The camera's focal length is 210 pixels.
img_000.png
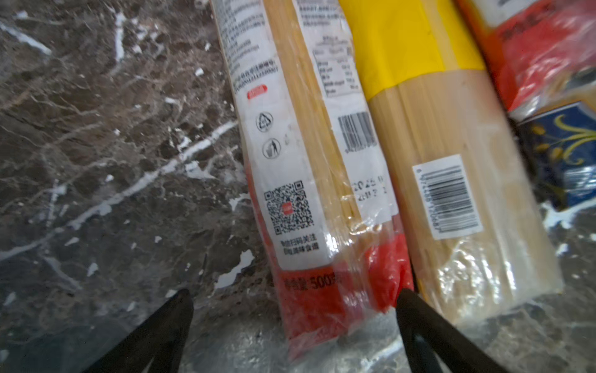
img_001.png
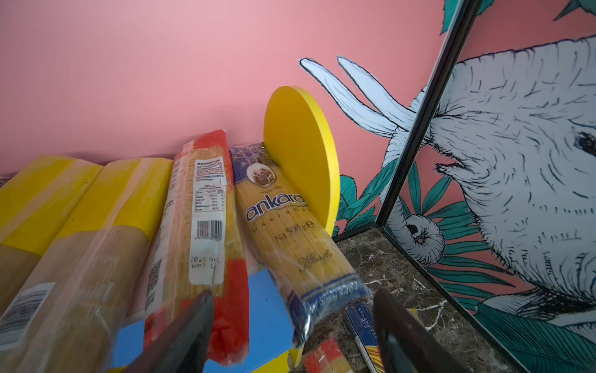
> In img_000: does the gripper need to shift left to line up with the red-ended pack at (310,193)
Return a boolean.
false
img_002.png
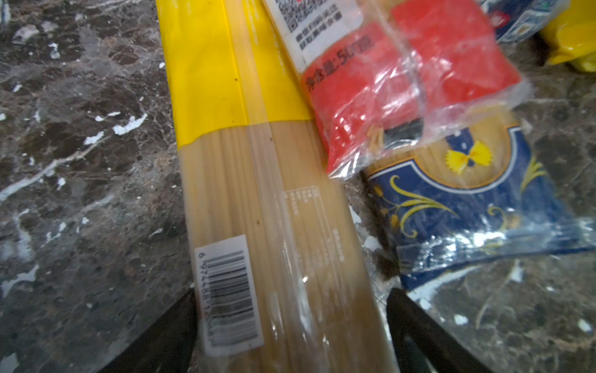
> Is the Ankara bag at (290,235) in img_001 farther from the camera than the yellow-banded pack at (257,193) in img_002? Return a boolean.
true
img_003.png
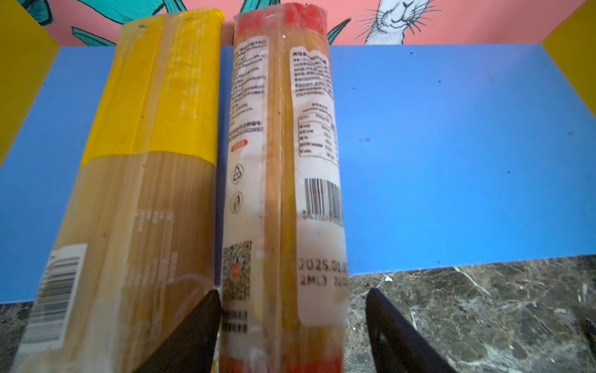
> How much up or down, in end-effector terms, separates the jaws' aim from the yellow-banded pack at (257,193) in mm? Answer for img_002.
41 millimetres up
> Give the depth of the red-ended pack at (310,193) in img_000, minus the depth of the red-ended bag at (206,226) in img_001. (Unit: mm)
-89 millimetres
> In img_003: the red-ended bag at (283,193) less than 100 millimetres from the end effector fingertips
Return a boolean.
true
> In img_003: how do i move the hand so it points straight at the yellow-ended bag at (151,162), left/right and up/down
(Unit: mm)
79 millimetres left / 43 millimetres up
